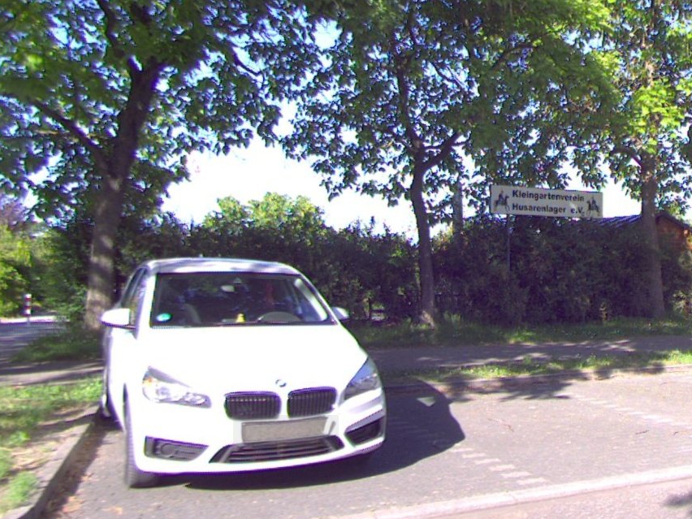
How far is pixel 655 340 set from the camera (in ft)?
45.5

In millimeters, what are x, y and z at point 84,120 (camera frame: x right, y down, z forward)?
(-4704, -2477, 16196)

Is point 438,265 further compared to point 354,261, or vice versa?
point 438,265

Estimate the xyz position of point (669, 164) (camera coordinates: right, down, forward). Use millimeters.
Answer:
(9258, -2648, 21798)

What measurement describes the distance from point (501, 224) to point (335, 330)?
11.3 m

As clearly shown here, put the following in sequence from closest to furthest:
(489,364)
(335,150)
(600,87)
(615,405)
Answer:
(615,405) → (489,364) → (600,87) → (335,150)

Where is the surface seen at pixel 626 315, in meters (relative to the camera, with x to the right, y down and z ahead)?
(6.44, 1.26, 17.69)

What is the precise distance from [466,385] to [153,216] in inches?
283

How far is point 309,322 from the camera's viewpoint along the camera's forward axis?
6.53m

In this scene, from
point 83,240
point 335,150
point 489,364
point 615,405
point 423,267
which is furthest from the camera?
point 335,150

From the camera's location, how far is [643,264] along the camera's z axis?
1832 cm

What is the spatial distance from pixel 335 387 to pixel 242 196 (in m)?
40.3

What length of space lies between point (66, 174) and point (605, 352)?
12039 mm

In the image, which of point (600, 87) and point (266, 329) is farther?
point (600, 87)

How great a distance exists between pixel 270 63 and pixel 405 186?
3.78m

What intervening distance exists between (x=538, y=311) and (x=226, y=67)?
316 inches

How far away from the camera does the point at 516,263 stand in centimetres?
1689

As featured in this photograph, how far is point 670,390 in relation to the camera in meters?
9.37

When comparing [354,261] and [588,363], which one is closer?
[588,363]

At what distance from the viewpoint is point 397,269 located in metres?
16.3

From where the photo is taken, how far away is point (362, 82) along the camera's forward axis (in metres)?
18.2

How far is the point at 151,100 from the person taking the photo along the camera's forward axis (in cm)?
1537

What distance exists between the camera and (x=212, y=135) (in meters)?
17.4
